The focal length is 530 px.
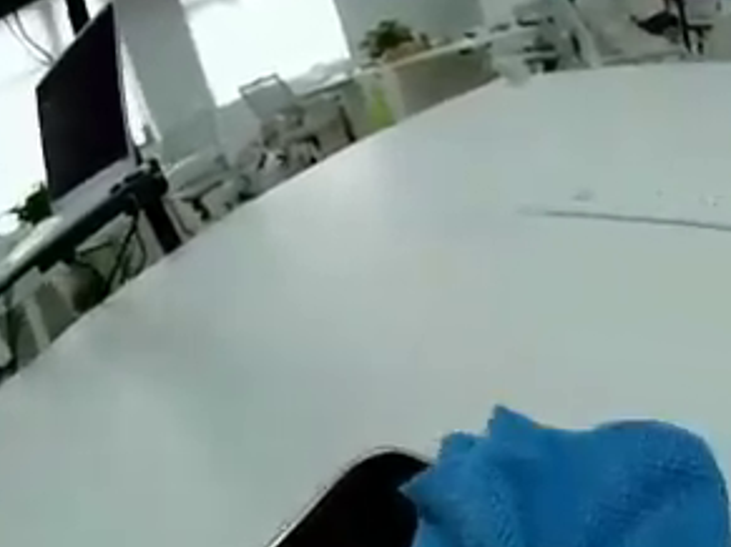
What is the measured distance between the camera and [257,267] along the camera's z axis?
0.454m

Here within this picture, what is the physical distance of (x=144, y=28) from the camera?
4.088 meters

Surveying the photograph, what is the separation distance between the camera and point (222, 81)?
456.5 cm

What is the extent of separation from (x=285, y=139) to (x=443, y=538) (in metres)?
4.044

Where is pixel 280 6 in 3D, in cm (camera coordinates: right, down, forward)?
(-95.8, -266.1, 476.8)

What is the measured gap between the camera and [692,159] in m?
0.341

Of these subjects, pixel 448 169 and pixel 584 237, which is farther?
pixel 448 169

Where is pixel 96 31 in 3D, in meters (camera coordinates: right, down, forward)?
(-0.398, -0.350, 0.630)

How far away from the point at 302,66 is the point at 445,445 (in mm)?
5318

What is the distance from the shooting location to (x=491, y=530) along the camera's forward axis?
108mm

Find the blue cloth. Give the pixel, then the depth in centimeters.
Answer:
[599,525], 10.3 centimeters

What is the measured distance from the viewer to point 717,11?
1922mm

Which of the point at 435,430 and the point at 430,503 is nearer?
the point at 430,503

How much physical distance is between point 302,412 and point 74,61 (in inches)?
29.05

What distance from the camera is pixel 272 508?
0.616 ft

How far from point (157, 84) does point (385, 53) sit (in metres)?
2.025

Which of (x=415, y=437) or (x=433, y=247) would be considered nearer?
(x=415, y=437)

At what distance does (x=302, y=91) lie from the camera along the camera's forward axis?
4352 mm
